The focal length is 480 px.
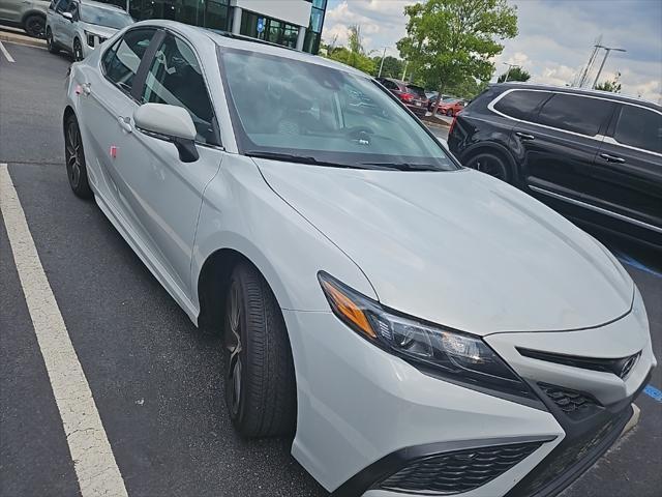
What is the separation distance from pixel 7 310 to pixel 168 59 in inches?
63.9

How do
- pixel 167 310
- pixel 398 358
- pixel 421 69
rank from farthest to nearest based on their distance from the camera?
pixel 421 69 → pixel 167 310 → pixel 398 358

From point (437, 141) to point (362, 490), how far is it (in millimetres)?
2283

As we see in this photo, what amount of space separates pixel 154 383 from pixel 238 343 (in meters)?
0.56

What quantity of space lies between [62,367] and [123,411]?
16.3 inches

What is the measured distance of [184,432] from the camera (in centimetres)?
197

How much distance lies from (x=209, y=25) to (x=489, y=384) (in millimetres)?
24103

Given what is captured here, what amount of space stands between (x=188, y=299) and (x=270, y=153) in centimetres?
79

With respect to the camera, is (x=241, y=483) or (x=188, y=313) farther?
(x=188, y=313)

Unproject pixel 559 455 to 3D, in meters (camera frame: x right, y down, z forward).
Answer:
(0.69, 0.62, 1.46)

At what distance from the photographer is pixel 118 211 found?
3.07 m

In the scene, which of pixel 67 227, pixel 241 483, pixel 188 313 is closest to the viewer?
pixel 241 483

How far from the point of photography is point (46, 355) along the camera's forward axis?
2238 mm

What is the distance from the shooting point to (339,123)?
8.80 ft

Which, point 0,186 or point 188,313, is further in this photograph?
point 0,186

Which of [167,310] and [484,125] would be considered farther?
[484,125]

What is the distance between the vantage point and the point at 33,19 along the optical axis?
15.5m

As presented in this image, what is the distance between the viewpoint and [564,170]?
5488 millimetres

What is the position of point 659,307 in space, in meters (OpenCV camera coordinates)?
(2.92, 0.52, 4.29)

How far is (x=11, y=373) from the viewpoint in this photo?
2.09 metres

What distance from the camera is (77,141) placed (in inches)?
150

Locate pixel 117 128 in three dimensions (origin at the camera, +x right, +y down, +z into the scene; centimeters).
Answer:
(-131, -73, 295)

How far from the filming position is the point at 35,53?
13477 millimetres
